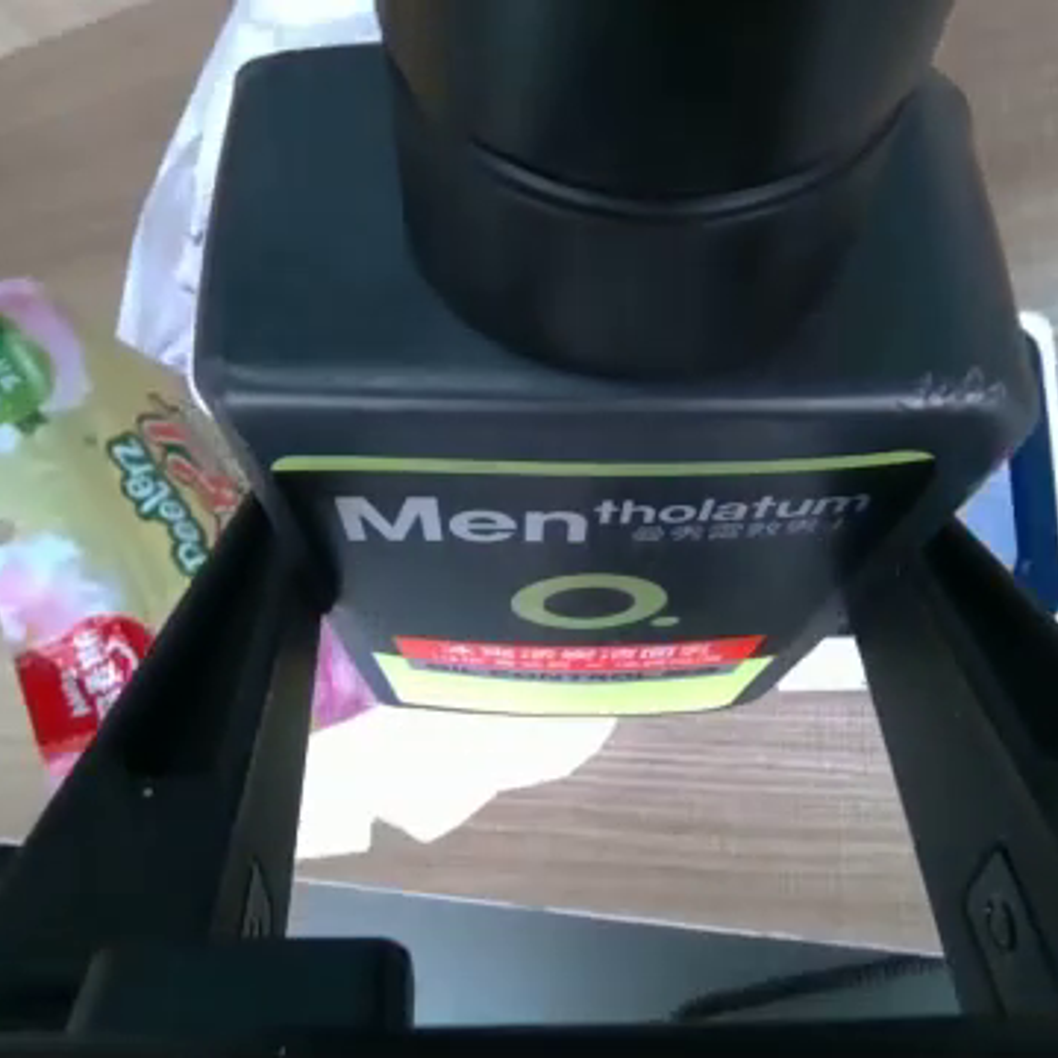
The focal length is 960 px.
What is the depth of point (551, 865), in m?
0.35
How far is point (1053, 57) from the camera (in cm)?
31.1
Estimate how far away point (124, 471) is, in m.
0.28
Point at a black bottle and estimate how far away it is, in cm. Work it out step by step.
Location: (618, 368)
Edge pixels: (198, 357), (1027, 357)
Apparent size = 1027 − 198 = 829 px
True size ≈ 6.2 cm
Depth = focal length × true size ÷ apparent size = 960 × 6.2 ÷ 829 = 7.2 cm
